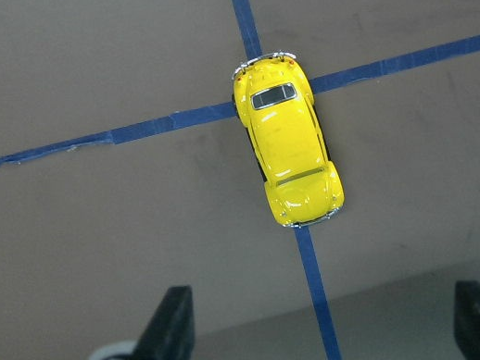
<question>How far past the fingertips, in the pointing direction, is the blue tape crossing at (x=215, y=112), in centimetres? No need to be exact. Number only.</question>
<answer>13</answer>
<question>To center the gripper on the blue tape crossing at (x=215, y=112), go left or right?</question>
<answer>left</answer>
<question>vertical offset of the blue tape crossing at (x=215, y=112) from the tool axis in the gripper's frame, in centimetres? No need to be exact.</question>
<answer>6 up</answer>
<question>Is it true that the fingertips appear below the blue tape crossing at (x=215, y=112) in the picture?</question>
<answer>yes</answer>
